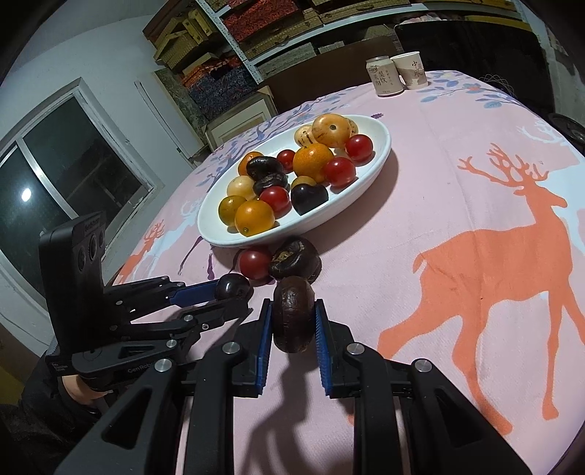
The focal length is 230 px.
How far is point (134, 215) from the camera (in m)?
1.171
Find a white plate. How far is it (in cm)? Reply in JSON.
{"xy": [303, 223], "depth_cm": 16.6}
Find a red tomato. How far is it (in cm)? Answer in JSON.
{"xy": [358, 147], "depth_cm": 21.5}
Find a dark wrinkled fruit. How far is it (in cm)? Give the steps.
Location: (293, 306)
Opposite edges: (271, 315), (314, 313)
Span in pixels = sqrt((314 - 271)**2 + (315 - 313)**2) = 43 px
Physical span ~ 2.2 cm
Depth = focal length * physical span / span in pixels = 230 * 2.2 / 43 = 11.8 cm
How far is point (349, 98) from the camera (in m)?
0.451
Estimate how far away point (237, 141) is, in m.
0.634
